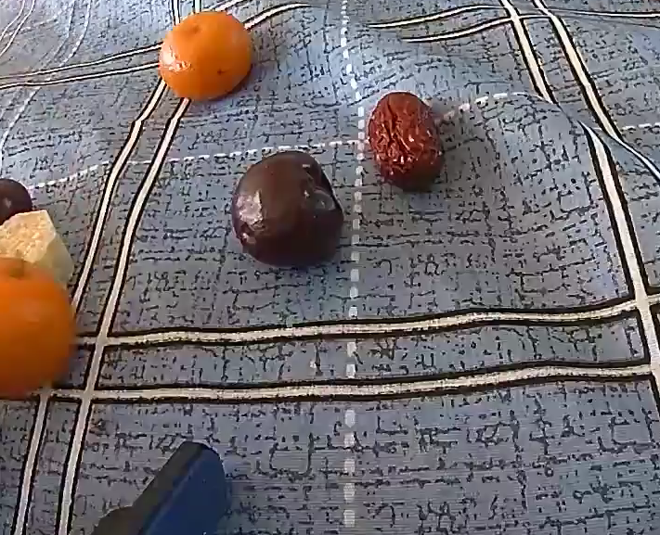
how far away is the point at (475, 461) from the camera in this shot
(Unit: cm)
About 10.8 cm.

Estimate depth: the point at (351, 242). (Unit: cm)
About 15.0 cm.

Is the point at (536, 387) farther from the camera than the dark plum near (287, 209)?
No.

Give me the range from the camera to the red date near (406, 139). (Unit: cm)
About 15.1 cm.

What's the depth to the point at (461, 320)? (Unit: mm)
About 129 mm.

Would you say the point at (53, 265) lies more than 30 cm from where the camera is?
No.

